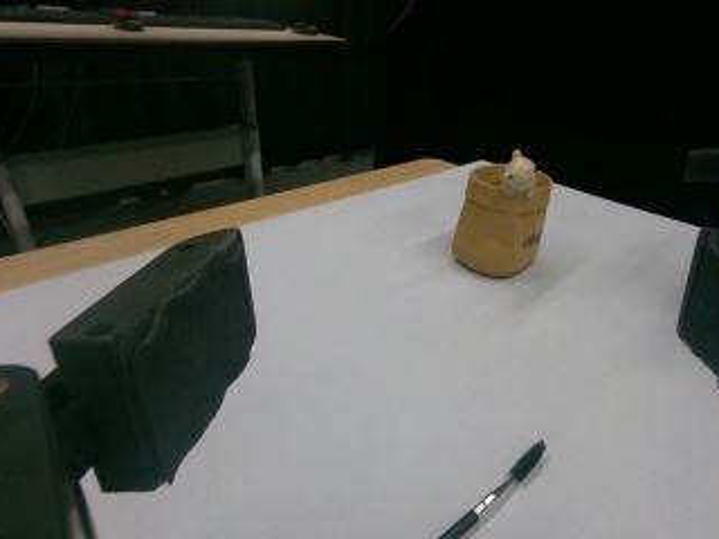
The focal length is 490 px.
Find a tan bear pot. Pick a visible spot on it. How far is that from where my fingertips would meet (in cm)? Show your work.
Where the fingertips would meet: at (474, 278), depth ≈ 11.2 cm
Tan bear pot: at (495, 243), depth ≈ 41.0 cm
Forward = object depth - fingertip depth = 41.0 - 11.2 = 29.8 cm
Right of the fingertips ≈ 4.4 cm
Down from the fingertips ≈ -2.4 cm
Straight-line distance = √(forward² + right² + down²) = √(29.8² + 4.4² + (-2.4)²) = 30.2 cm
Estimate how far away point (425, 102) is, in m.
1.516
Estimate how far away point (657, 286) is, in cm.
43.9
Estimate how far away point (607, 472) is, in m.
0.254
